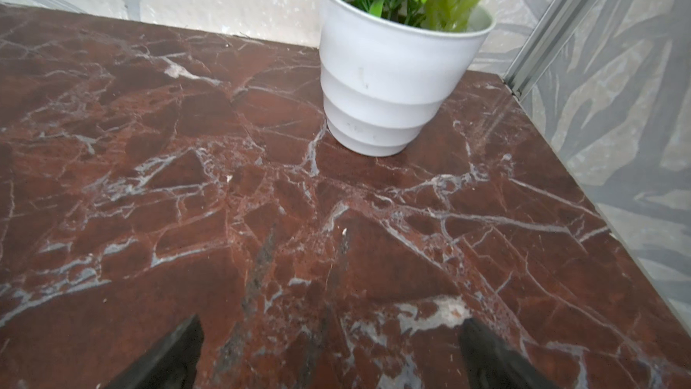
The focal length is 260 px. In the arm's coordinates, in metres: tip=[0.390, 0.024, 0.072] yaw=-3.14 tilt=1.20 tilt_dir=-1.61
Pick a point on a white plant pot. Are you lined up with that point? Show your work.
White plant pot: at (387, 78)
Spot straight below the gripper: (309, 365)
Error right in the picture: about 0.040 m
Error up in the picture: about 0.140 m
Picture right, in the arm's axes = (cos(yaw), sin(yaw)) = (cos(-3.14), sin(-3.14)) = (-1.000, -0.002)
Picture up, in the arm's axes = (-sin(yaw), cos(yaw)) = (0.002, -1.000)
Move = error right * picture right + error up * picture up = 0.040 * (-1.000, -0.002) + 0.140 * (0.002, -1.000) = (-0.040, -0.140) m
New position = tip + move = (0.390, 0.024) + (-0.040, -0.140) = (0.350, -0.116) m
Distance to move = sqrt((-0.040)^2 + (-0.140)^2) = 0.146 m
Lined up (within 0.02 m)? 0.146 >= 0.02, so no
